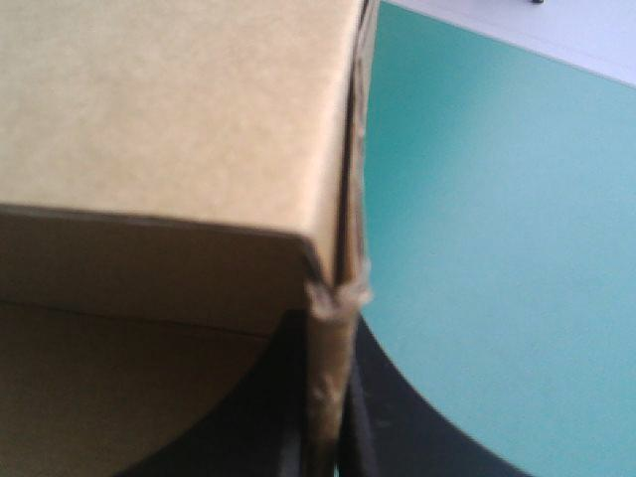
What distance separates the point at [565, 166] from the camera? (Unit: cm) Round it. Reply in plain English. In this image, the depth of the point at [565, 166] is roughly 38 cm.
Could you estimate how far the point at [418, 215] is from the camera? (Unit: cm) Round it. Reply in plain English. Relative to the camera, the point at [418, 215] sits at a depth of 34 cm.
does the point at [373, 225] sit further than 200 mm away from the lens yes
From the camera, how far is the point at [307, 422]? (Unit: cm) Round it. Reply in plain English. Seen from the camera, the point at [307, 422] lies at a depth of 9 cm.
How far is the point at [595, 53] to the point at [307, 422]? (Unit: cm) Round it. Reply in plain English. Measured point to point, the point at [595, 53] and the point at [307, 422] are 52 cm apart.
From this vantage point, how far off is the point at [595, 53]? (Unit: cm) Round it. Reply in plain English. The camera is separated from the point at [595, 53] by 49 cm.
